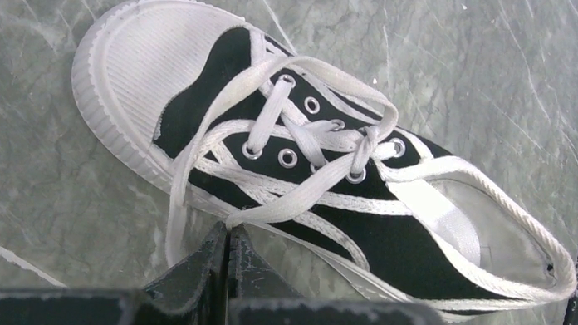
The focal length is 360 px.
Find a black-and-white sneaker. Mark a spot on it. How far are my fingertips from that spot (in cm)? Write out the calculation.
Where the fingertips would meet: pixel (231, 230), depth: about 14.9 cm
Black-and-white sneaker: pixel (360, 237), depth: about 15.1 cm
Ahead = object depth - fingertip depth = 15.1 - 14.9 = 0.2 cm
Right of the fingertips: about 5.4 cm
Down from the fingertips: about 0.3 cm
Distance = sqrt(ahead^2 + right^2 + down^2) = sqrt(0.2^2 + 5.4^2 + 0.3^2) = 5.4 cm
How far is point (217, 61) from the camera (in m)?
0.16
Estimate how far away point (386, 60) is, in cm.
25.6
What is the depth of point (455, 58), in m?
0.29
